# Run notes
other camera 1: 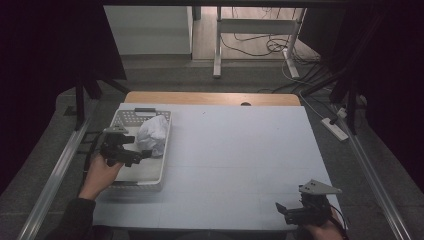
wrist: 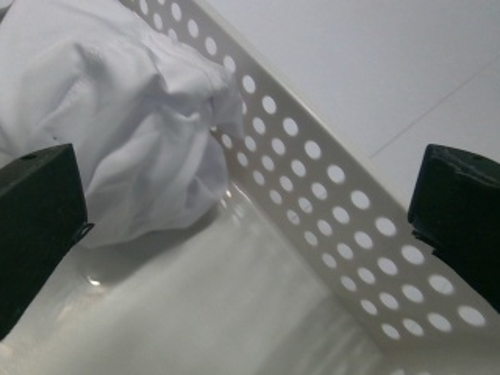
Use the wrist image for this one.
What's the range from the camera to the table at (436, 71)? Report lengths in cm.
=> 33.7 cm
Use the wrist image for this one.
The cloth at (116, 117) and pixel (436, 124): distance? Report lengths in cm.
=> 27.5 cm
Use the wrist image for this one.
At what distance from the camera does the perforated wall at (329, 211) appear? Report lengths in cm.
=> 16.9 cm
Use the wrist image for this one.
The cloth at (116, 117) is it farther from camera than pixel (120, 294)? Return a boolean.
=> false
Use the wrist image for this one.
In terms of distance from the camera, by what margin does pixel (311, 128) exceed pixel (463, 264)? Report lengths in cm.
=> 7.1 cm
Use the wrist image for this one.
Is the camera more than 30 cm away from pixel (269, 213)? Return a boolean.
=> false
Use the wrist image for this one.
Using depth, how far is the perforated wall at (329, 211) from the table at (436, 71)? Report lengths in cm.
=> 25.0 cm
